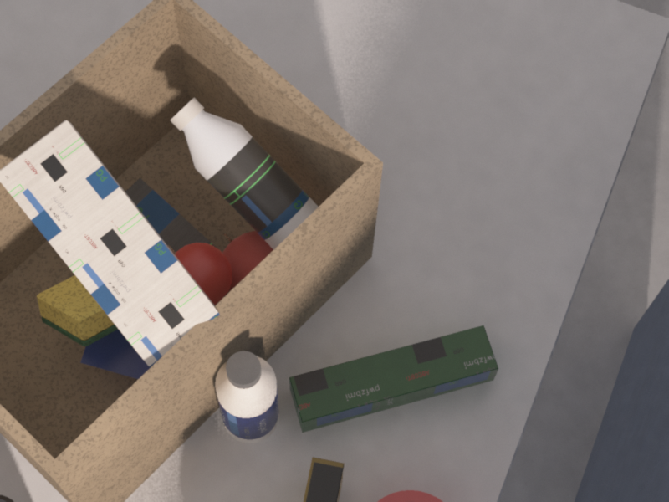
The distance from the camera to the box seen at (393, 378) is 127 cm.
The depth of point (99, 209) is 108 cm.
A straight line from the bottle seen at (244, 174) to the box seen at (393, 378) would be 24 cm long.
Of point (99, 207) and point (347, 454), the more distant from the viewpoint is point (347, 454).
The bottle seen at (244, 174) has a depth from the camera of 119 cm.
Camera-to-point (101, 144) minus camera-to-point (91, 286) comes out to 22 cm.
